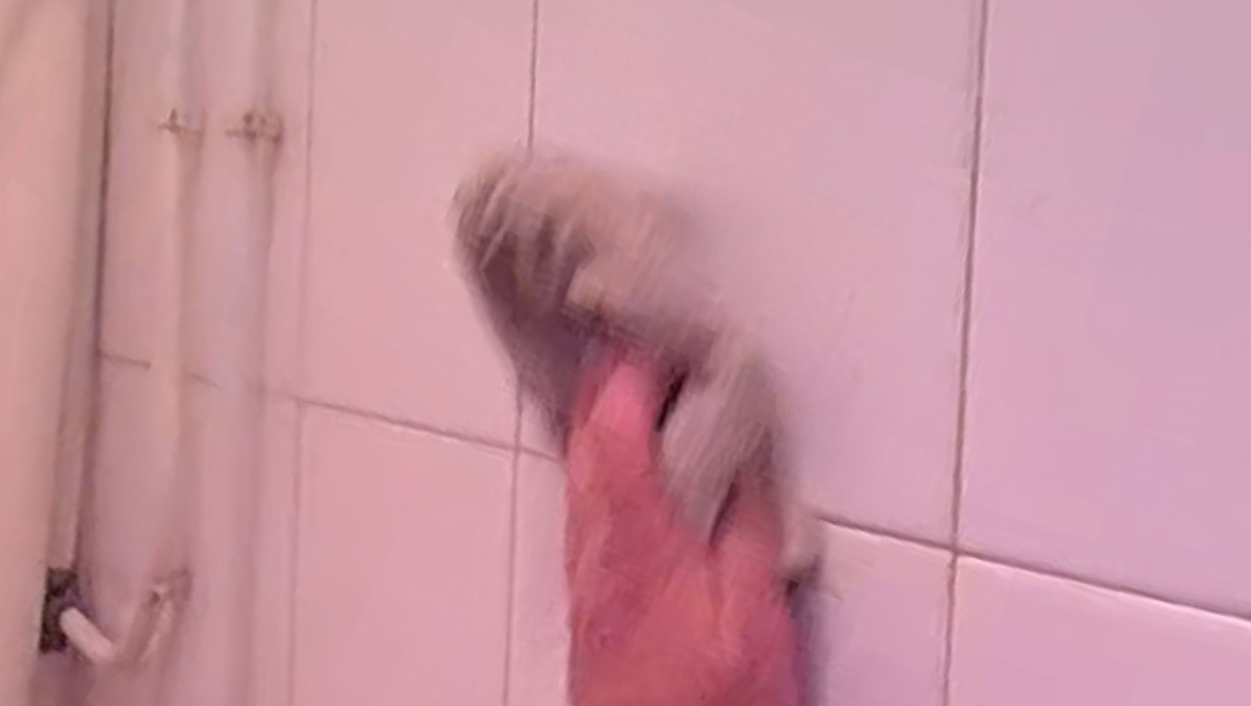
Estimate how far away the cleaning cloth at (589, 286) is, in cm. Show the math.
Endpoints: (517, 153), (796, 581)
Actual span ~ 15.0 cm
Span in the image = sqrt((796 - 517)**2 + (581 - 153)**2) = 511 px
Focal length ~ 1250 px
Depth = focal length * actual span / span in the image = 1250 * 15.0 / 511 = 36.7 cm
